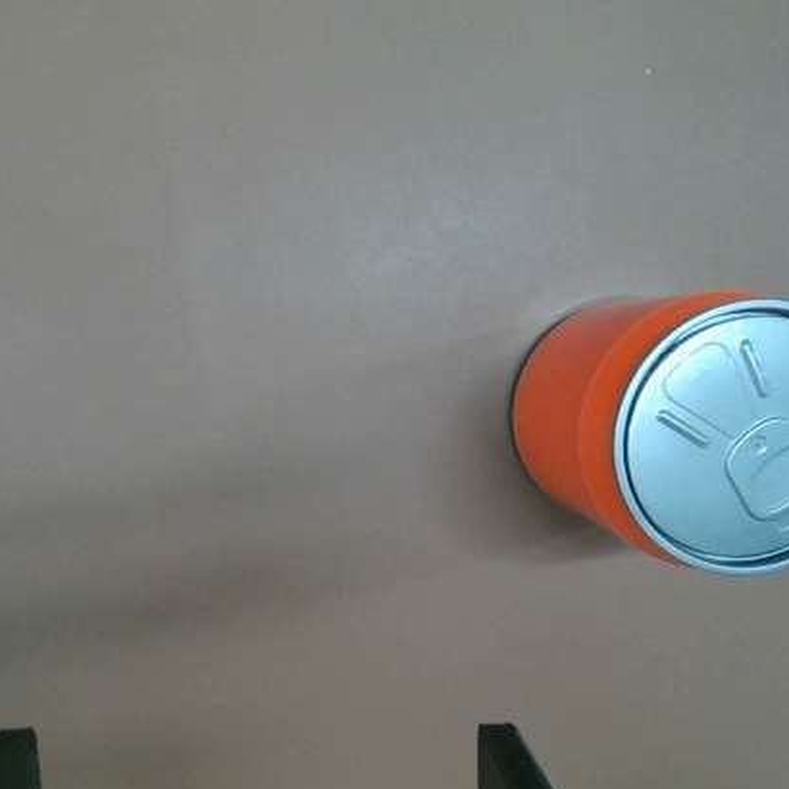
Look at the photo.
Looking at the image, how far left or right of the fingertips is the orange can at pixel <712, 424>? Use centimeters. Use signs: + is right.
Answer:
25.3
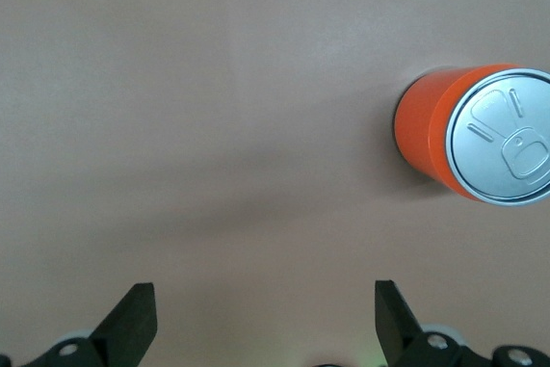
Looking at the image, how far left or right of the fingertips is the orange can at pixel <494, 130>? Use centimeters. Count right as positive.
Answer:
25.6
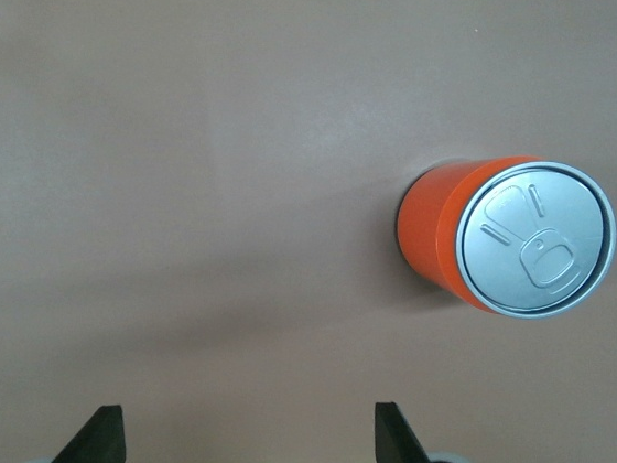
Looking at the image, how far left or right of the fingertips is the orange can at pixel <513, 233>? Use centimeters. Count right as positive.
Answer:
25.8
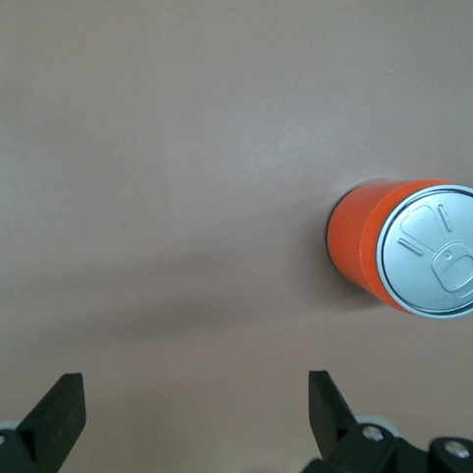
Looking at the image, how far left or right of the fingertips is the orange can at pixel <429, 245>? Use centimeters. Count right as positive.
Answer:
26.4
